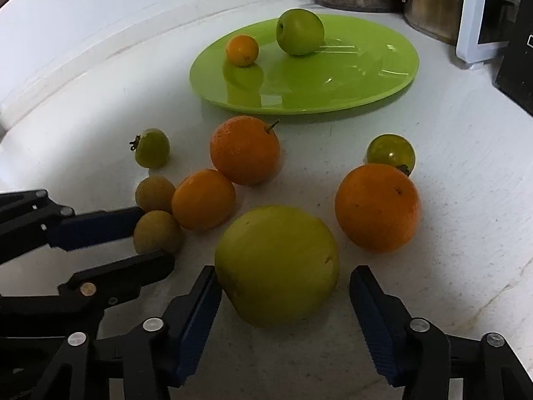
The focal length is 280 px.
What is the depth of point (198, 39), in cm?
35.7
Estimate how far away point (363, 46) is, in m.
0.257
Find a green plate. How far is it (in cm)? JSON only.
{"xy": [363, 85], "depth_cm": 20.0}
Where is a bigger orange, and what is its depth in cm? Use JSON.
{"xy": [377, 207], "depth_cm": 11.3}
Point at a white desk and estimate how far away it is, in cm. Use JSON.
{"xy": [484, 202], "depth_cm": 14.0}
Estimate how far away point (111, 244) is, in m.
0.157
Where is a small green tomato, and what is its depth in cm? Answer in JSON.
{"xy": [391, 153], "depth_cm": 14.3}
